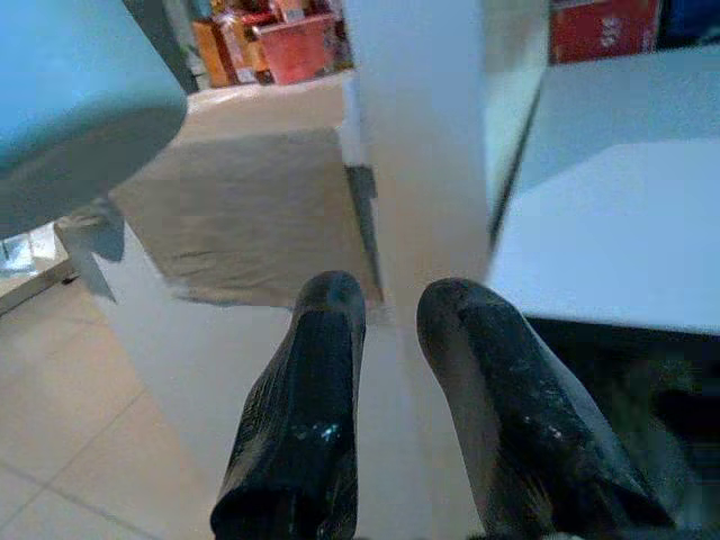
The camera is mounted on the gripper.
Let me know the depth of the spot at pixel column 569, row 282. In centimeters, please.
23.3 centimeters
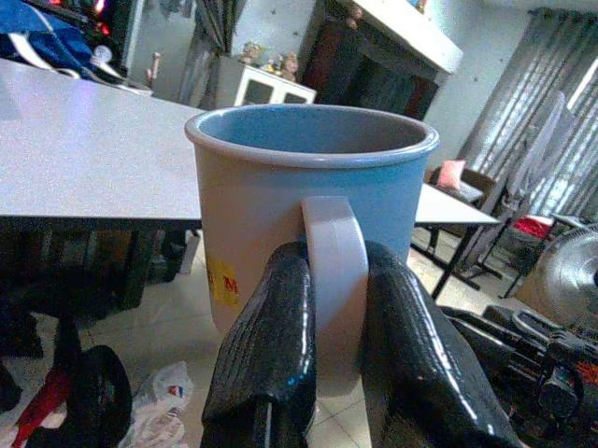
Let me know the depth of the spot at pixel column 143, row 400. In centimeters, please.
88.3 centimeters
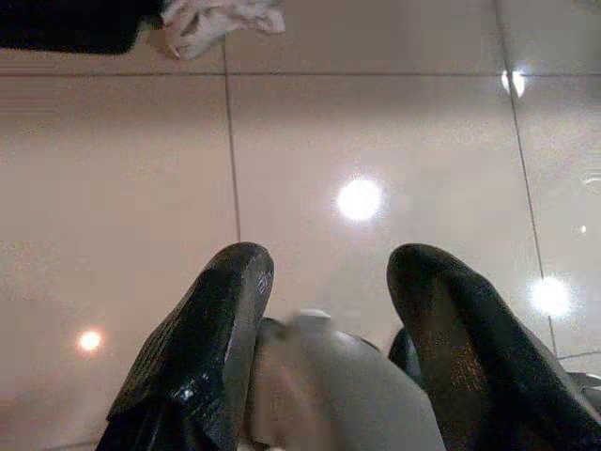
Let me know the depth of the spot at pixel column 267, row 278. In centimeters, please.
9.6 centimeters
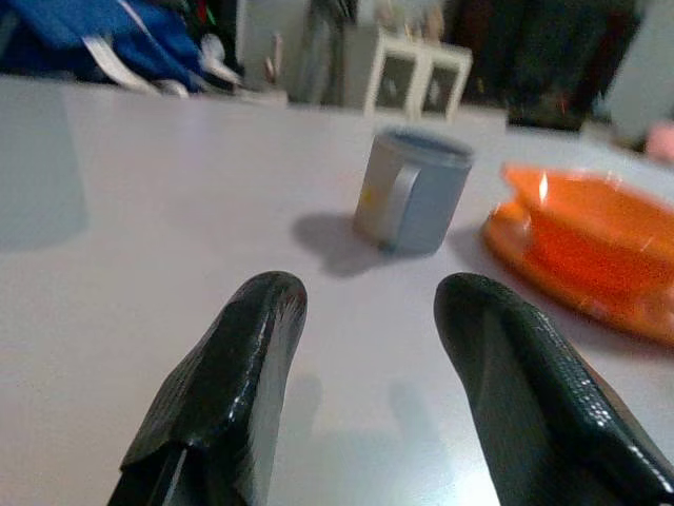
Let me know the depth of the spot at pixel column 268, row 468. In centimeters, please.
7.1 centimeters
